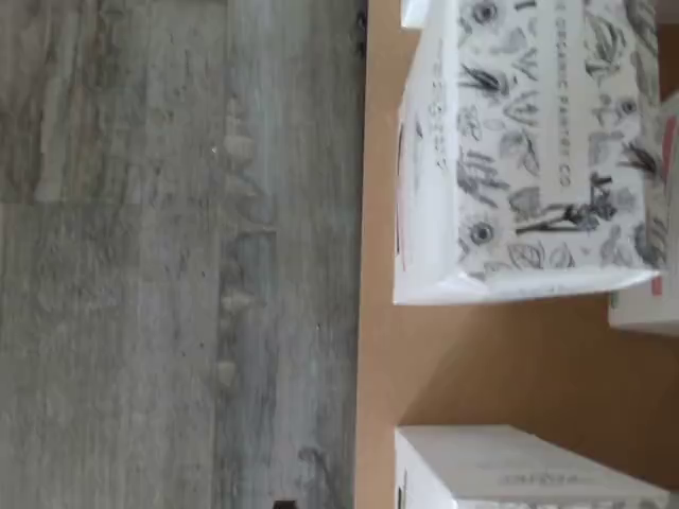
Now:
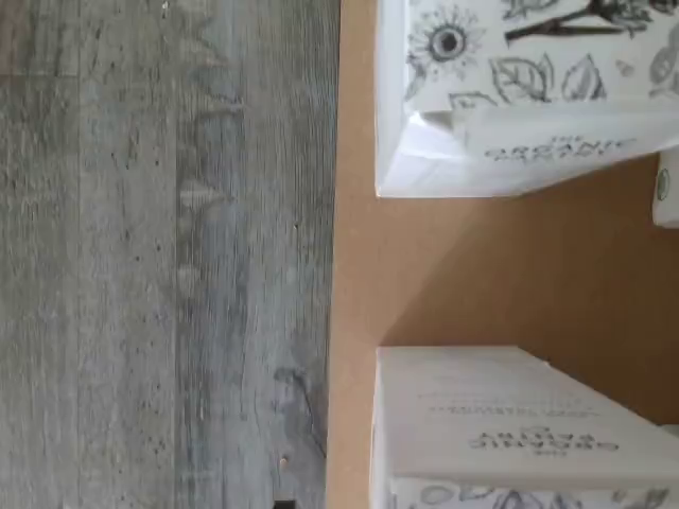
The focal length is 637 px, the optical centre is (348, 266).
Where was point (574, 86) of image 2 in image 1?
[556, 260]
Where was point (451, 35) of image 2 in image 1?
[484, 230]
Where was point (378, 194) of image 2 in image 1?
[395, 301]
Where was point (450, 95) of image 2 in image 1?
[484, 263]
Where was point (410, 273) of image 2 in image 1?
[420, 365]
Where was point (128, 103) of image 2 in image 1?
[181, 226]
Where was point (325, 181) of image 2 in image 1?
[342, 289]
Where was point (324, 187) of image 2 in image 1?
[341, 293]
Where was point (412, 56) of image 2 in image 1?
[460, 240]
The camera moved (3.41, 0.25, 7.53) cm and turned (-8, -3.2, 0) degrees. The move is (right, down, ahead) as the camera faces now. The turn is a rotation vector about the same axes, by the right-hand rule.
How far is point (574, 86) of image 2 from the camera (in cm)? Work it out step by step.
Match in image 1: (556, 260)
Lens distortion: small
With the camera's turn undone = (556, 260) rotated by (8, 3.2, 0) degrees = (599, 169)
Shift in y = 169 - 86 = 83 px
Pixels from centre = 169 - 266 = -97 px
Depth = (focal length * move down - pixels from centre * move ahead) / shift = (637 * 0.25 - (-97) * 7.53) / 83 = (159.25 - (-730.41)) / 83 = 889.66 / 83 = 10.7 cm
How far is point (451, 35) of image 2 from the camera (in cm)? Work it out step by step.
Match in image 1: (484, 230)
Lens distortion: small
With the camera's turn undone = (484, 230) rotated by (8, 3.2, 0) degrees = (525, 138)
Shift in y = 138 - 35 = 103 px
Pixels from centre = 138 - 266 = -128 px
Depth = (focal length * move down - pixels from centre * move ahead) / shift = (637 * 0.25 - (-128) * 7.53) / 103 = (159.25 - (-963.84)) / 103 = 1123.09 / 103 = 10.9 cm
